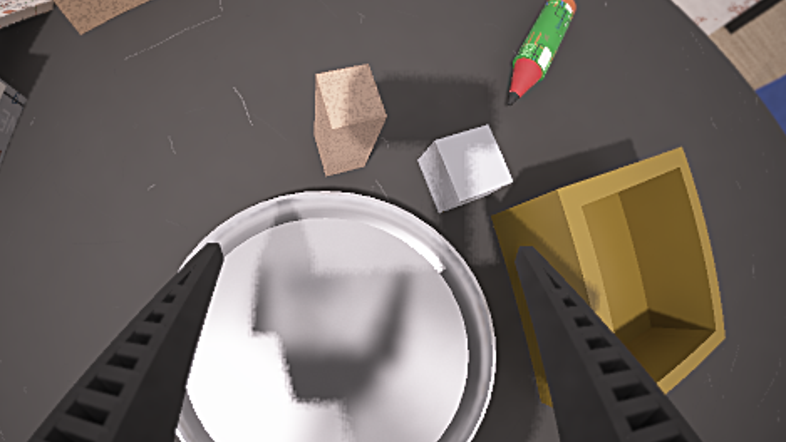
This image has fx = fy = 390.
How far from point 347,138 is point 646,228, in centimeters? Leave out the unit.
16.0
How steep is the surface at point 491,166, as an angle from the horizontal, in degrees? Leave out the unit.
0
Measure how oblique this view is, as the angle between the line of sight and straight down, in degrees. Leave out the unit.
15
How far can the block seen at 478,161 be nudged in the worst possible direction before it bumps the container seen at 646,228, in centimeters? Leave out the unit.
1.0
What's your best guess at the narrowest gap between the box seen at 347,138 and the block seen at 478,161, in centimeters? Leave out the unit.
2.5
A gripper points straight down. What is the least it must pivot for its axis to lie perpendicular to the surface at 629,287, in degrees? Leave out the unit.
0
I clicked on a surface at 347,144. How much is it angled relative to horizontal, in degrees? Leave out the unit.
90
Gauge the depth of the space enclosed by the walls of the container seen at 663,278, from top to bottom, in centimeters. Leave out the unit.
4.7
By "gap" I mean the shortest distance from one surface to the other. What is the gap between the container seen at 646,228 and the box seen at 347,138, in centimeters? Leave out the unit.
6.4
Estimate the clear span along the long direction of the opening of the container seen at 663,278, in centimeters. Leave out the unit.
8.2
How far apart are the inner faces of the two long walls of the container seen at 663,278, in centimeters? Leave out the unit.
7.0
